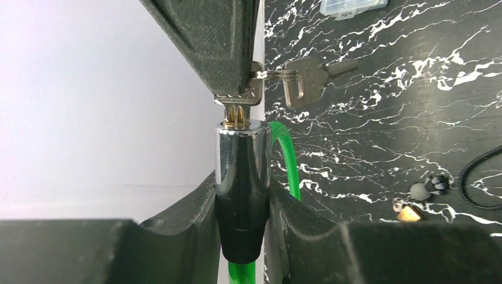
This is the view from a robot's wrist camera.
**Question:** What's the z-distance of the probably slick lock barrel seen at <243, 145> from the camera?
a) 1.4 cm
b) 2.6 cm
c) 9.1 cm
d) 4.9 cm
**Answer:** c)

**Question:** What's the z-distance of the panda charm seen at <434, 186> from the camera?
a) 18.5 cm
b) 37.6 cm
c) 155.7 cm
d) 76.5 cm
**Answer:** b)

**Question:** Tell me if the probably slick lock barrel seen at <243, 145> would slide into a 4.2 cm opening without touching the sides.
a) No
b) Yes
**Answer:** b)

